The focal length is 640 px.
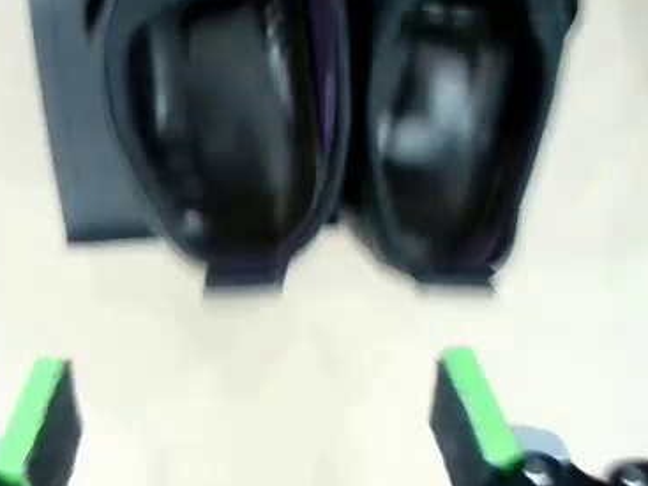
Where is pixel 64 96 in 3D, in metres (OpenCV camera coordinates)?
(-0.107, -0.060, 0.245)

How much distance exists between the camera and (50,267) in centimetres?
33.6

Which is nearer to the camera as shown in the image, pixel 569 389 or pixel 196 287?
pixel 196 287

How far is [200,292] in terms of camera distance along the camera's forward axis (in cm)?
35.2

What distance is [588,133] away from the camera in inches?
14.32

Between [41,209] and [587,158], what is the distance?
320mm

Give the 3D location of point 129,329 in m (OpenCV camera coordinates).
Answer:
(-0.109, 0.050, 0.351)

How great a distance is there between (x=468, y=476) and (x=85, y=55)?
0.690ft

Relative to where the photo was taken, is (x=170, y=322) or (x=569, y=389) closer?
(x=170, y=322)

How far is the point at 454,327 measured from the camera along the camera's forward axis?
15.02 inches

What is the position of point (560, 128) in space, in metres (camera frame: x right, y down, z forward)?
(0.142, -0.066, 0.360)

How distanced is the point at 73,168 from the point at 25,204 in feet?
0.283

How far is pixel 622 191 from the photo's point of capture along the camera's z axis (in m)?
0.377

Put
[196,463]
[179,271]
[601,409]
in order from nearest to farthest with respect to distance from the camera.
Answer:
[179,271]
[196,463]
[601,409]

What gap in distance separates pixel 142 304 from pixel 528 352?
9.47 inches

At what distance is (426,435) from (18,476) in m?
0.336

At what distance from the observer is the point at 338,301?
36.5 centimetres

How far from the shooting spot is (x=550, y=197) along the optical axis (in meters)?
0.369

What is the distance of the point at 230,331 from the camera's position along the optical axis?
360 mm

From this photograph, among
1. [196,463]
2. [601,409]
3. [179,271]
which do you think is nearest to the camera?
[179,271]

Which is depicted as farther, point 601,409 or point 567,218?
point 601,409

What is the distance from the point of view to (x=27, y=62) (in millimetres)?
305

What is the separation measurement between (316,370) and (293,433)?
46 millimetres
